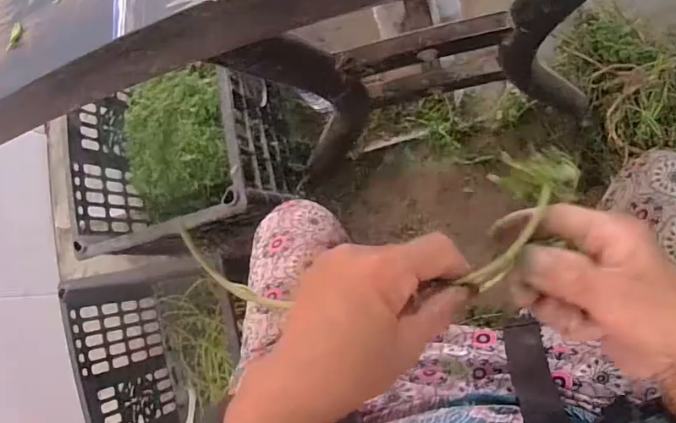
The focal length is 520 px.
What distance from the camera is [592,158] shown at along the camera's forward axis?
838 millimetres

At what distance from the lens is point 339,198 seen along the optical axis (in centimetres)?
95.5

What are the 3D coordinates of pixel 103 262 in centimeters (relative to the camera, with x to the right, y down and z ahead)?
(-56.1, 12.2, 114.5)

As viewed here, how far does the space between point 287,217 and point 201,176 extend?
1.145ft

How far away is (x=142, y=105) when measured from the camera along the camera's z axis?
0.946m

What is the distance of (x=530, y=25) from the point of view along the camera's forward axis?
445 mm

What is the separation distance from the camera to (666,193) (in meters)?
0.393

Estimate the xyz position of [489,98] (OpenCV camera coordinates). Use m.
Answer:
(0.273, -0.207, 0.904)

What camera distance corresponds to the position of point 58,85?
9.66 inches

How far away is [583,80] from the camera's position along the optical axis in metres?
0.861

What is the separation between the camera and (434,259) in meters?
0.243

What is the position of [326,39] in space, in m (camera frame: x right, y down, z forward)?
(-0.028, -0.343, 0.999)

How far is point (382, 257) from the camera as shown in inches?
9.40
